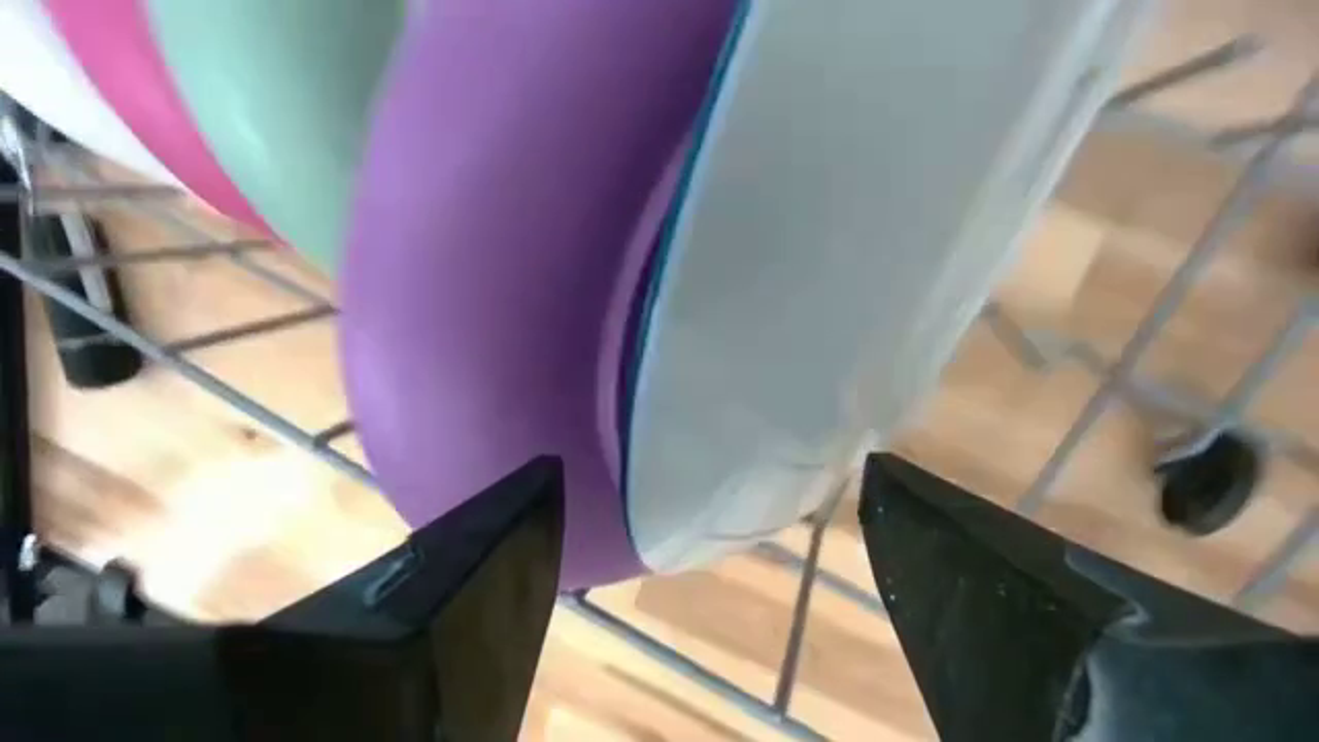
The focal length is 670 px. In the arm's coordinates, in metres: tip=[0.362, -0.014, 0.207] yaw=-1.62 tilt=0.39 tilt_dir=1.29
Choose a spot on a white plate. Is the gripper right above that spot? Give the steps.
White plate: pixel (44, 79)
Going straight down, the gripper lands at: (860, 295)
Gap right in the picture ≈ -0.167 m
Gap up in the picture ≈ 0.070 m
Picture right, in the arm's axes = (cos(yaw), sin(yaw)) = (cos(-1.62), sin(-1.62)) = (-0.049, -0.999)
Picture up, in the arm's axes = (-sin(yaw), cos(yaw)) = (0.999, -0.049)
Move = gap right * picture right + gap up * picture up = -0.167 * (-0.049, -0.999) + 0.070 * (0.999, -0.049) = (0.078, 0.163) m
New position = tip + move = (0.362, -0.014) + (0.078, 0.163) = (0.440, 0.149) m
Distance to move = sqrt(0.078^2 + 0.163^2) = 0.181 m
Lined up (within 0.02 m)? 0.181 >= 0.02, so no
